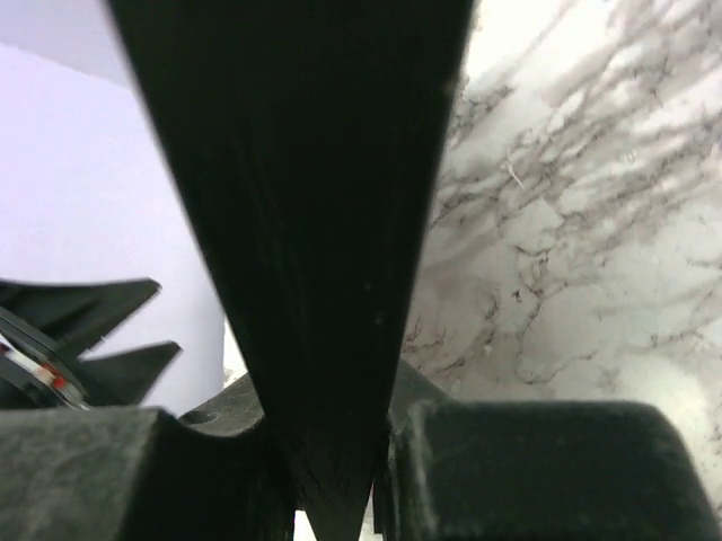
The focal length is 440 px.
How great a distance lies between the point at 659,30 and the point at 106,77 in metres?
0.818

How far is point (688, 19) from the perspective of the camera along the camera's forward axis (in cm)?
26.6

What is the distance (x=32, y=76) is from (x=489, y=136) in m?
0.737

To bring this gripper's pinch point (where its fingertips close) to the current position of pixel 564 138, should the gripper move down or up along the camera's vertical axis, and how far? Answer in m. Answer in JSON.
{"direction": "up", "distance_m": 0.117}

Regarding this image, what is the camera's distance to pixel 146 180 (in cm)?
75.9

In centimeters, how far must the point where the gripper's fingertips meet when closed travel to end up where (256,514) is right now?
9.4

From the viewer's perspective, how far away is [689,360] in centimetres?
23.2

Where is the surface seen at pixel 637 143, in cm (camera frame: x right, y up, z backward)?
(17.2, 8.2, -27.5)

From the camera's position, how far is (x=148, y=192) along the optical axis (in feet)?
2.476

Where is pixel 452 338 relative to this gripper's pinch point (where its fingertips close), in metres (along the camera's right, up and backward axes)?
(0.078, -0.033, -0.211)

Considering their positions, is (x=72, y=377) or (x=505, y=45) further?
(x=505, y=45)

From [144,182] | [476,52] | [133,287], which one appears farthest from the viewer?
[144,182]

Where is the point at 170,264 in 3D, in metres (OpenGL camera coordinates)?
(-0.327, 0.016, -0.743)

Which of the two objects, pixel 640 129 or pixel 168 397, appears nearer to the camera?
pixel 640 129

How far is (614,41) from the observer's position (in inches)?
11.77

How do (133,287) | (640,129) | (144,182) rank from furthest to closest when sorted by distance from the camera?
1. (144,182)
2. (133,287)
3. (640,129)

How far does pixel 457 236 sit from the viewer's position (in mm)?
375

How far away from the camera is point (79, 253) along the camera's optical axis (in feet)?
2.167

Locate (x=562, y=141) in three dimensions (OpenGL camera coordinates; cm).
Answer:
(14.2, 9.5, -31.5)

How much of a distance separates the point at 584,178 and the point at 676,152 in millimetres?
53

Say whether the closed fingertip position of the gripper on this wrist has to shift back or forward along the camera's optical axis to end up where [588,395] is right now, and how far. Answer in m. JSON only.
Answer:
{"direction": "forward", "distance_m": 0.119}

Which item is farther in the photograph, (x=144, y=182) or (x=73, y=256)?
(x=144, y=182)

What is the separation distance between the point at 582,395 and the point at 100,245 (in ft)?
2.276

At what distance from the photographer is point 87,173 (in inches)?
27.63

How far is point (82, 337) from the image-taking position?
0.284 m

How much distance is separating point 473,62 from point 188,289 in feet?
1.880

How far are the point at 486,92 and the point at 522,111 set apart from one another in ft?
0.150
